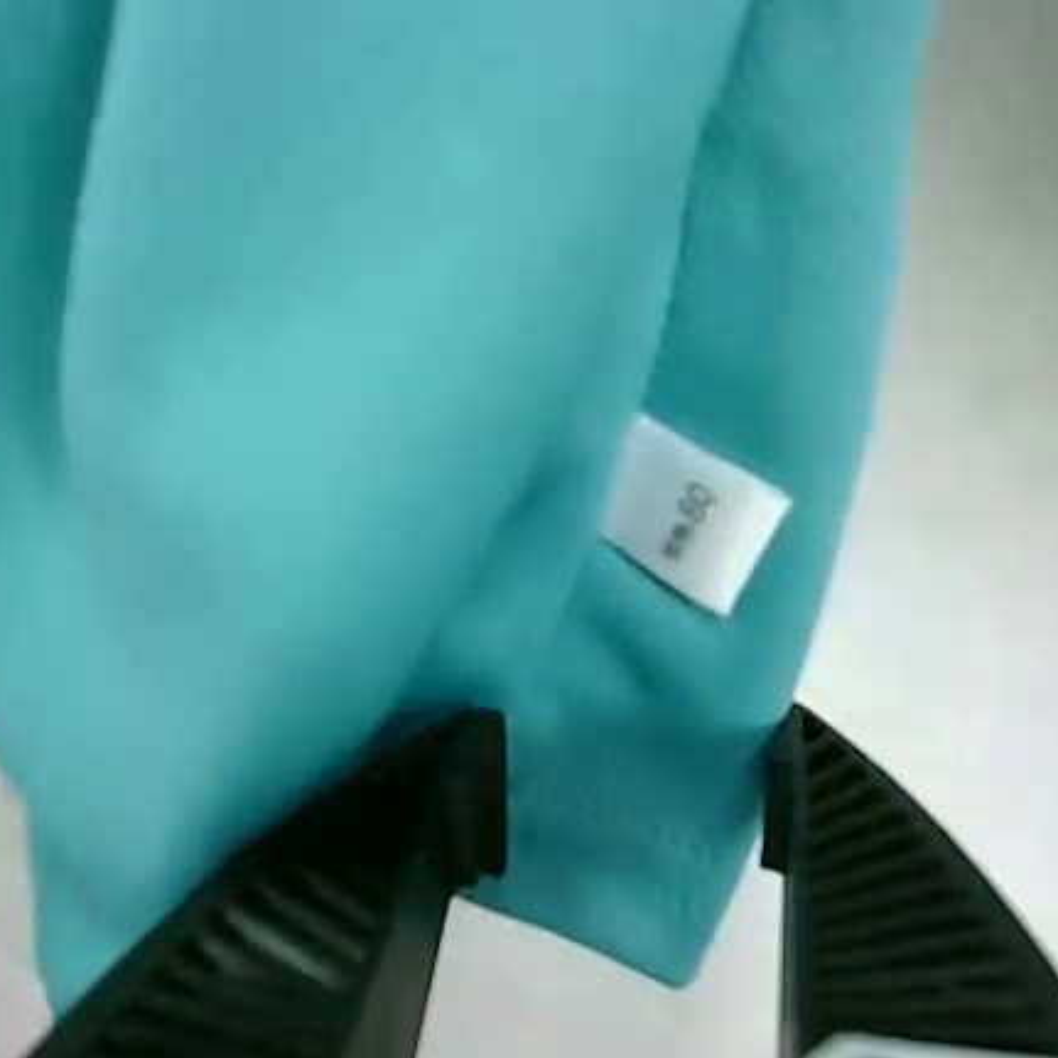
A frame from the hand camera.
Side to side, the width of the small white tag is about 2.0 cm.
